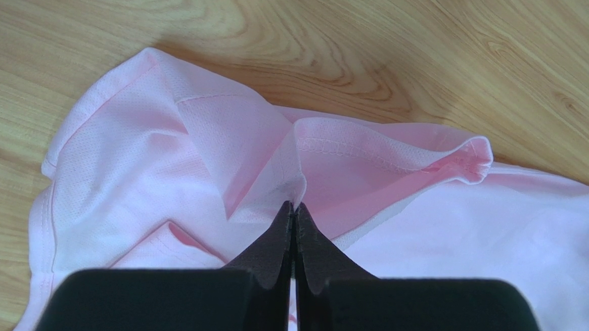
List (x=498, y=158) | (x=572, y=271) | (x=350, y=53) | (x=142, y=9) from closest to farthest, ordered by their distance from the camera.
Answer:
(x=142, y=9)
(x=350, y=53)
(x=498, y=158)
(x=572, y=271)

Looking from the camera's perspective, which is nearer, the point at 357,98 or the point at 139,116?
the point at 139,116

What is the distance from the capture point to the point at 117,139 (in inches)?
7.46

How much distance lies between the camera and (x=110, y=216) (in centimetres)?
21.4

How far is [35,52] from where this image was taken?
169 mm

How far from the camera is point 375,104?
0.215 meters

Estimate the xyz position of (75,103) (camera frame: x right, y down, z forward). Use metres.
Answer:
(-0.122, -0.034, 0.181)

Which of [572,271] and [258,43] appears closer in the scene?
[258,43]

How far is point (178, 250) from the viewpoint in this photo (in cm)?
23.5

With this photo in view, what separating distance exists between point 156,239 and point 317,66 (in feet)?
0.523

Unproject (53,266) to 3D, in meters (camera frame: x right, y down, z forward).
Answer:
(-0.163, 0.068, 0.219)

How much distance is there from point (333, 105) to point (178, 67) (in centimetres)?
9.5

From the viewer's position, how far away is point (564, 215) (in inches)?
11.28

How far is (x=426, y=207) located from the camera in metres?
0.255

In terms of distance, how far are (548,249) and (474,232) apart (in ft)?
0.313

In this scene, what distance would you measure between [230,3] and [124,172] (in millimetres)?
117

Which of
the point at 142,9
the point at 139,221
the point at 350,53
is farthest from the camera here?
the point at 139,221

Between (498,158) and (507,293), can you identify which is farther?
(498,158)

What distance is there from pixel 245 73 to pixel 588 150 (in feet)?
0.925

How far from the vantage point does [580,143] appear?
0.260m

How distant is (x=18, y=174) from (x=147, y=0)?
129 mm

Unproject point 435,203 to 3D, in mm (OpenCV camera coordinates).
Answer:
(110, 30, 255)

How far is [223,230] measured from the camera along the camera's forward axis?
0.778 ft
